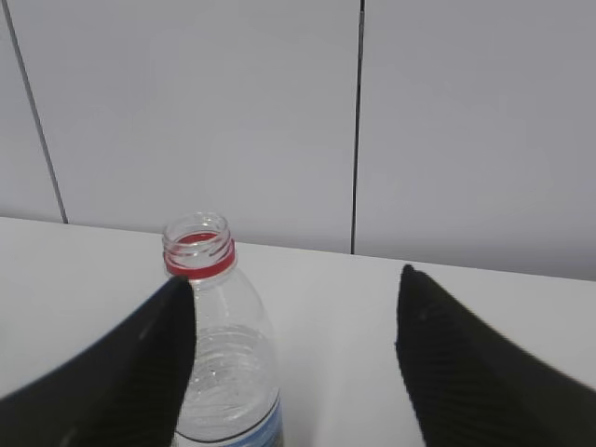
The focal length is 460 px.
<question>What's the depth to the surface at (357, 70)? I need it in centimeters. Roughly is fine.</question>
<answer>Estimated at 47 cm.</answer>
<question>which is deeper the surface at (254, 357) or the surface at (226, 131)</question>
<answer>The surface at (226, 131).</answer>
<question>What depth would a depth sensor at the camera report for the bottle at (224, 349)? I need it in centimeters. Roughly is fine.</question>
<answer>About 22 cm from the camera.</answer>
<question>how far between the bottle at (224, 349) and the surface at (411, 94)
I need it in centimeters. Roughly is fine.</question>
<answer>I'd say 35 cm.</answer>
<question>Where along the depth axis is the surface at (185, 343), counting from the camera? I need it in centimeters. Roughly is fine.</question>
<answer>Looks like 11 cm.</answer>
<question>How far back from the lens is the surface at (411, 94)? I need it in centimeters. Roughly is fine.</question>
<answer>It's roughly 47 cm from the lens.</answer>
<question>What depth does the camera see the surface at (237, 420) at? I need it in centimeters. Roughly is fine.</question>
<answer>The surface at (237, 420) sits about 22 cm away.</answer>
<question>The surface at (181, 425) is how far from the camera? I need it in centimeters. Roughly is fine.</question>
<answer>Close to 23 cm.</answer>
